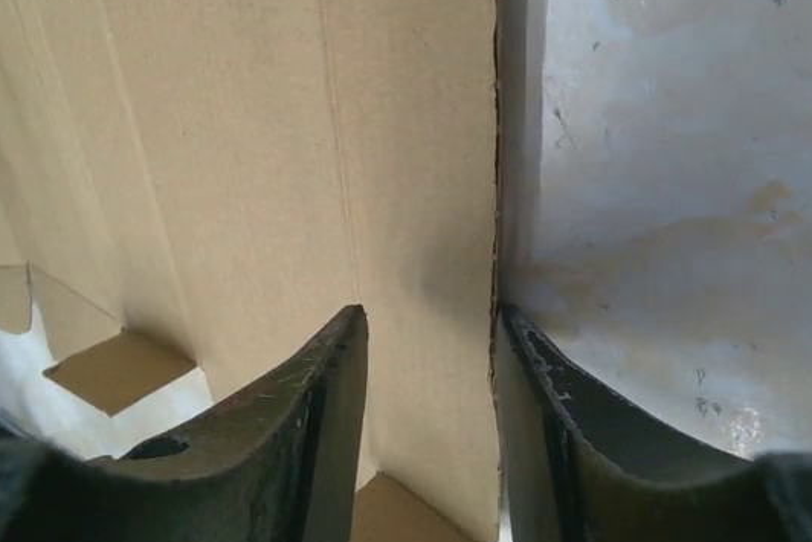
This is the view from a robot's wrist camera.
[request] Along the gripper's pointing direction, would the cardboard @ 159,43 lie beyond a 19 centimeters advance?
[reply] nope
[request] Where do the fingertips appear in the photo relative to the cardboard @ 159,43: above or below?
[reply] below
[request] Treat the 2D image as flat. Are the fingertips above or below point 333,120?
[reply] below
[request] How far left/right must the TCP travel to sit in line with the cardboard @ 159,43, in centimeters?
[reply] 7.8 centimeters to the left
